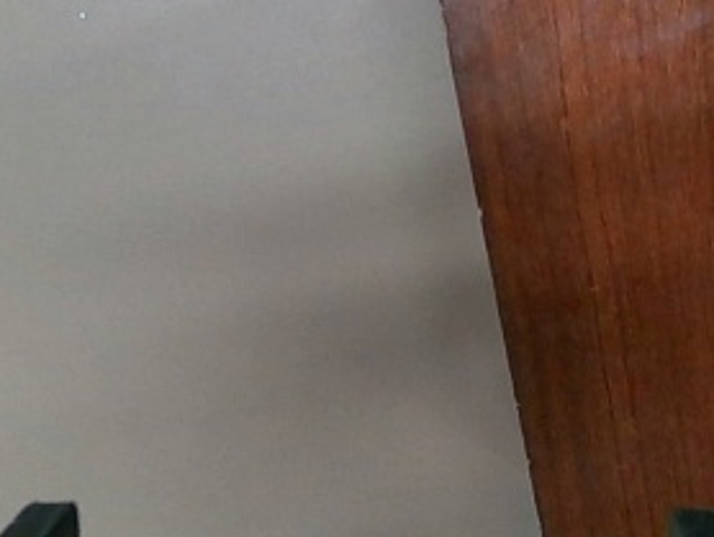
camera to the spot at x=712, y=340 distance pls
37.9 cm.

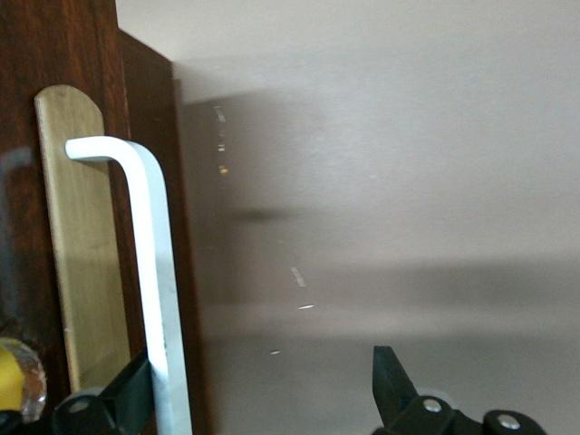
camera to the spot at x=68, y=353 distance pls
13.3 cm.

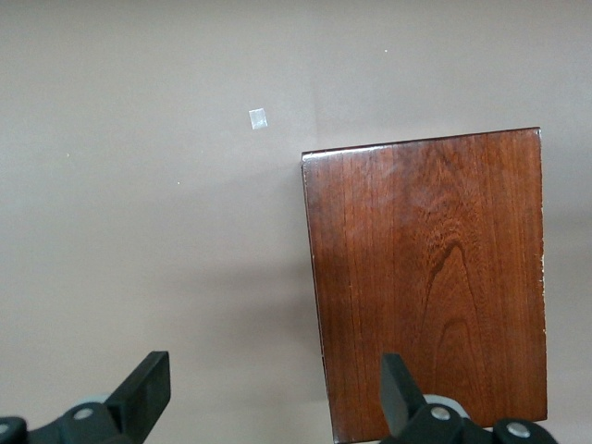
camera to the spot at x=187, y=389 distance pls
62.7 cm.

